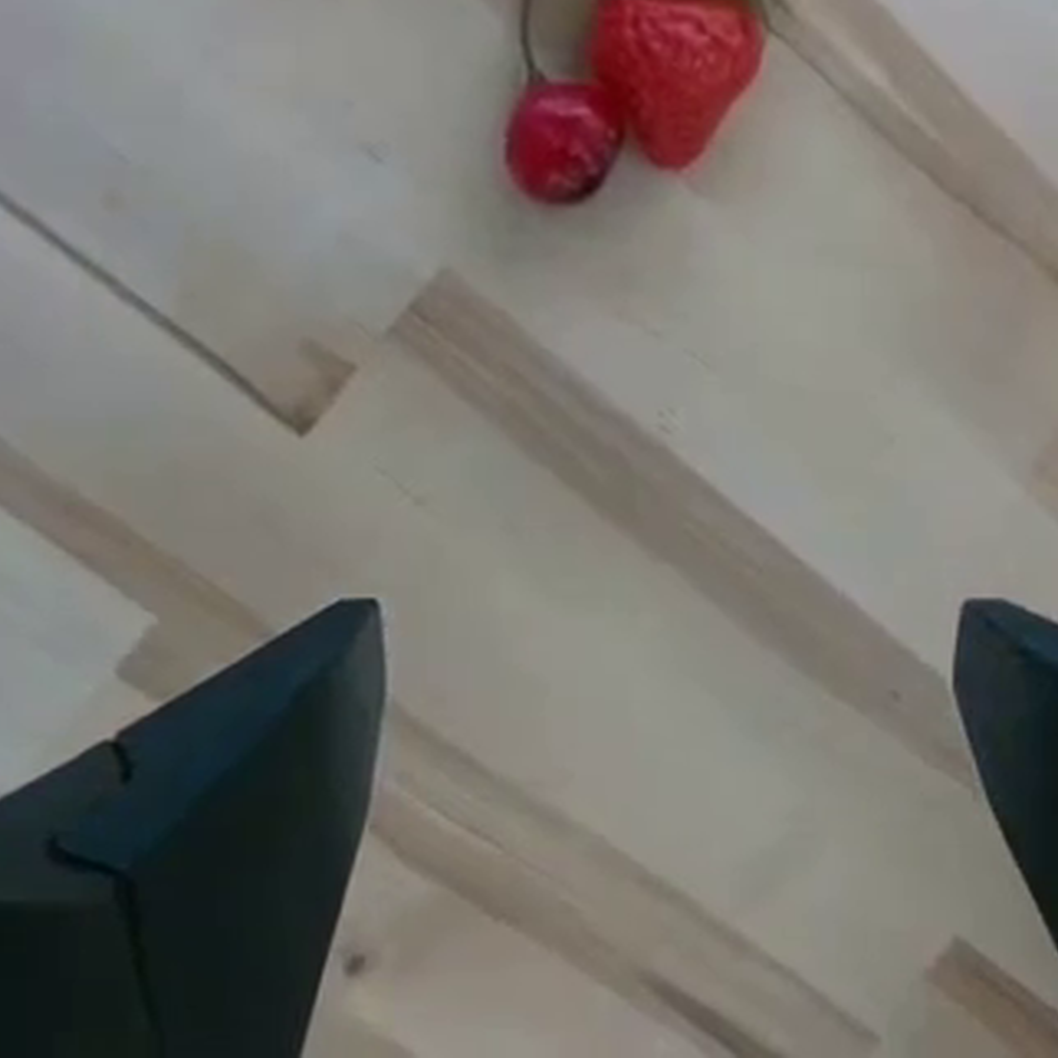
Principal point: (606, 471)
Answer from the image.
Query: camera frame is x right, y down, z forward. where is the red cherry, in inches?
Result: (-0.3, -2.4, 7.7)
